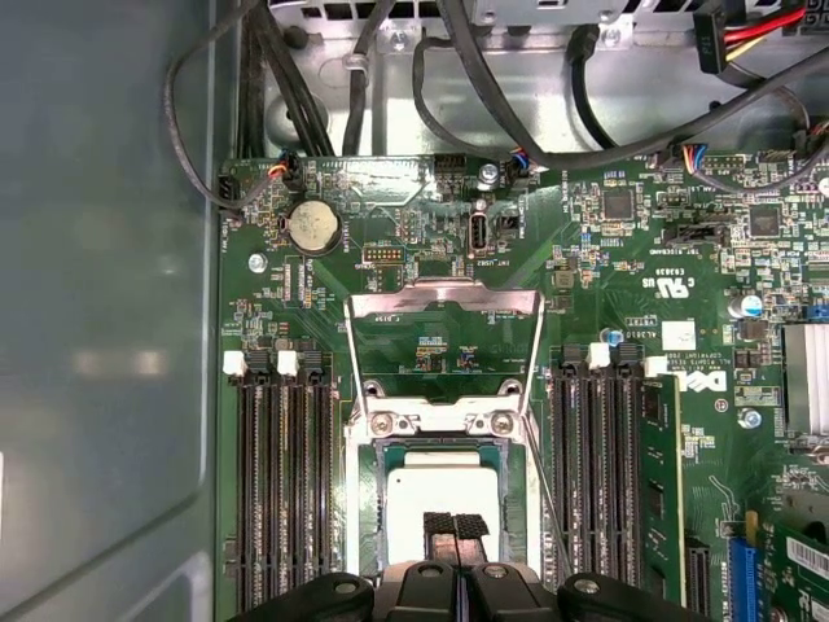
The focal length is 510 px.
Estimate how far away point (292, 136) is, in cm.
22.8
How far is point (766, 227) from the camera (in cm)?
20.2
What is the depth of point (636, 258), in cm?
20.5
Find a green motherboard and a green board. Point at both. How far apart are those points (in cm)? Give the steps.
Green motherboard: at (635, 294), depth ≈ 20.4 cm
Green board: at (602, 240), depth ≈ 20.6 cm
Gap in the image plane ≈ 2.5 cm
Depth gap = 20.6 - 20.4 = 0.2 cm
Total distance = √(gap in the image plane² + depth gap²) = √(2.5² + 0.2²) = 2.5 cm
